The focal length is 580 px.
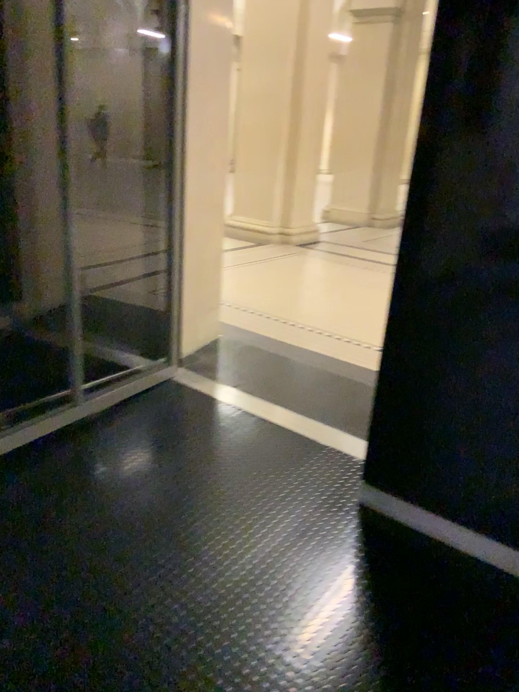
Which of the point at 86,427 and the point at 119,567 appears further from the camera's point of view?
the point at 86,427

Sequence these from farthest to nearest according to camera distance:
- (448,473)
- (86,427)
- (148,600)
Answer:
(86,427) → (448,473) → (148,600)

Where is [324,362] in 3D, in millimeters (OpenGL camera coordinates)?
(417, -151, -3643)

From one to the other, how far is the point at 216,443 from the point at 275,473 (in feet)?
1.16

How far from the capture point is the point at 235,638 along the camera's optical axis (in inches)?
67.3

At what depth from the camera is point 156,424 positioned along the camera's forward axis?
282 cm

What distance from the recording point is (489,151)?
5.68ft

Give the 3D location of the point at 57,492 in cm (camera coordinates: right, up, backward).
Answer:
(-80, -61, -229)

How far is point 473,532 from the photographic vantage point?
2025mm

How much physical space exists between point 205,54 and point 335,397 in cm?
199

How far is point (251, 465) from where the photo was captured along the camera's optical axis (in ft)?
8.31

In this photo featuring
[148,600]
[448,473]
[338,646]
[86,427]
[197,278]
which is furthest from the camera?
[197,278]

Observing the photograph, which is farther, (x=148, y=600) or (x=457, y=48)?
(x=148, y=600)

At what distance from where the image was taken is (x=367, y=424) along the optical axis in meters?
2.28

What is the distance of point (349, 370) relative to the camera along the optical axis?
354 cm

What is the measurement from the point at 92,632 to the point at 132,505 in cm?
59

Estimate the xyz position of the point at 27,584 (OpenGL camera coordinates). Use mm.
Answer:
(-751, -797, -1867)

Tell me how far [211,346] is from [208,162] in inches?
46.0

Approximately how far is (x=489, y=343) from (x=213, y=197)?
6.91 ft

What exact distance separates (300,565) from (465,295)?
107 cm

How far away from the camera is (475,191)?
1.77 metres

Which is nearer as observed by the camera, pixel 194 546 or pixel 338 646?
pixel 338 646

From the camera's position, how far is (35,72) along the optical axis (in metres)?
2.26
